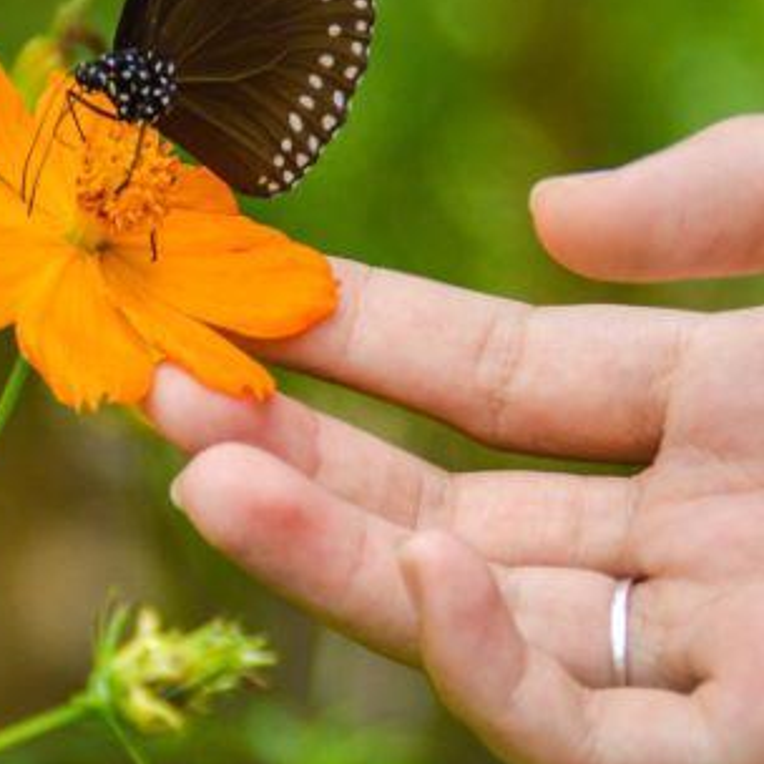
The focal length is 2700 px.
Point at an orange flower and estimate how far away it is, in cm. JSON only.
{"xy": [84, 245], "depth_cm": 41.2}
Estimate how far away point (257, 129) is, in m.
0.448
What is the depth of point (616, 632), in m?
0.417
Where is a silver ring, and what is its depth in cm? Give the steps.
Pixel: (622, 632)
Edges: (619, 684), (622, 579)
Size in the image = sqrt((622 - 619)^2 + (684 - 579)^2) = 105 px
Real size ≈ 1.6 cm
Depth = focal length * real size / size in the image = 2700 * 1.6 / 105 = 41.1 cm
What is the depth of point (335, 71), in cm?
44.5
